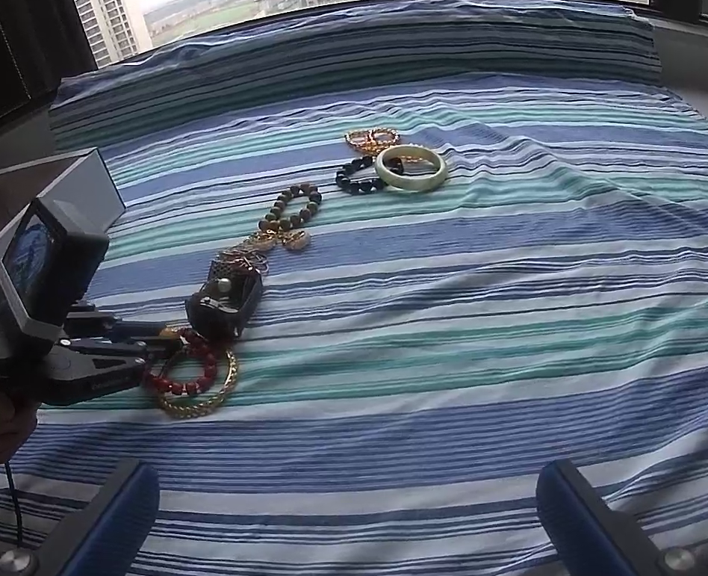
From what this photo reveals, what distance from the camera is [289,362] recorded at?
1.047 ft

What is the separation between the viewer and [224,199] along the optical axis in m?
0.518

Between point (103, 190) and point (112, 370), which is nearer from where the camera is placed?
point (112, 370)

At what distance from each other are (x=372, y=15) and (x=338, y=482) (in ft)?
2.384

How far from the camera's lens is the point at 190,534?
0.236 metres

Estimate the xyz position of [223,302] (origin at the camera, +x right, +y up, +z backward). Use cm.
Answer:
(-10.2, -1.0, -35.0)

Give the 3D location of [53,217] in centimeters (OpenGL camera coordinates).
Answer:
(-17.3, 4.4, -22.3)

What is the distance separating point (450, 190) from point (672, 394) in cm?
29.1

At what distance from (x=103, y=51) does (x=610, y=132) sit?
101.6 centimetres

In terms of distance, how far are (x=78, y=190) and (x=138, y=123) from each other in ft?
1.195

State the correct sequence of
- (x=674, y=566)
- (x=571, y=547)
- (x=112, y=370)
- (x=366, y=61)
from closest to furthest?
(x=674, y=566), (x=571, y=547), (x=112, y=370), (x=366, y=61)

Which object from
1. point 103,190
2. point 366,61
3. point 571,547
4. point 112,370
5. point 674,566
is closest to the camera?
point 674,566

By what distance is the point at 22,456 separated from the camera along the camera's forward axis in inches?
11.32

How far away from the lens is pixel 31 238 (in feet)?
0.733

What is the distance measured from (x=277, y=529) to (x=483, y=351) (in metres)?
0.178

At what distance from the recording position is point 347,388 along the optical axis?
30.1 centimetres

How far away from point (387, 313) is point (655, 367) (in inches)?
7.98

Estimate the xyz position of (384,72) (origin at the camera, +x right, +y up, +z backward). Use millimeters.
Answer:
(52, 368, -724)

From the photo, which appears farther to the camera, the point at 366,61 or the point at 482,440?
the point at 366,61

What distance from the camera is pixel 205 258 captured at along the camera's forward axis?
1.436ft

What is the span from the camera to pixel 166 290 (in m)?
0.410

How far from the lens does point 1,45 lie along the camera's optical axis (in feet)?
2.448

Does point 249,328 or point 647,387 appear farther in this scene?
point 249,328
